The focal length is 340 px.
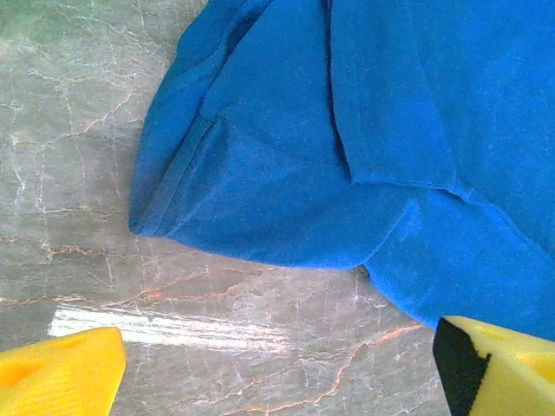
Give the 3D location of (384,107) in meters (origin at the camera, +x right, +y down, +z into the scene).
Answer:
(0.072, -0.066, 0.221)

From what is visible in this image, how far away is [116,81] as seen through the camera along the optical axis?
0.176m

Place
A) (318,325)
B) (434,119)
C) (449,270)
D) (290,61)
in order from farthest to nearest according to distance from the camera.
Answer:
(449,270) → (318,325) → (434,119) → (290,61)

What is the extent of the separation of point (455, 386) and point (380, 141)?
0.556 feet

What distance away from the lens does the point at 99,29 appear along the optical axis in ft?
0.554

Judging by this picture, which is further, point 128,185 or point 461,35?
point 461,35

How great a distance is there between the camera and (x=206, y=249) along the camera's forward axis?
20.0 centimetres

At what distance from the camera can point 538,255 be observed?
0.340 m

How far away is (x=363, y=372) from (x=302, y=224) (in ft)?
0.489

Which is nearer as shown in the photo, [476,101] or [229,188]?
[229,188]

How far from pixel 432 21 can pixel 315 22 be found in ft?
0.333

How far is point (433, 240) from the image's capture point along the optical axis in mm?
273

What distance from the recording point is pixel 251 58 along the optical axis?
0.611 ft

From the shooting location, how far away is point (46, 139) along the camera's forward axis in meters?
0.168

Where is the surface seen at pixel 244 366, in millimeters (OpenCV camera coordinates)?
(-20, 108, 234)

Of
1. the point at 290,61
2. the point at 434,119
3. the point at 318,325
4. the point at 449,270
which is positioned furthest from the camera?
the point at 449,270

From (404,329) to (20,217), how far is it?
0.285m

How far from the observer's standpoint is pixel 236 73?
0.183 meters

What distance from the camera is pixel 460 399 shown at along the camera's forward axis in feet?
0.252

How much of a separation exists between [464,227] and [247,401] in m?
0.222

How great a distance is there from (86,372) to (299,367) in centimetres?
20.8

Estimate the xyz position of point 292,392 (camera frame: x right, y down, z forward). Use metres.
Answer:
(0.015, 0.137, 0.254)
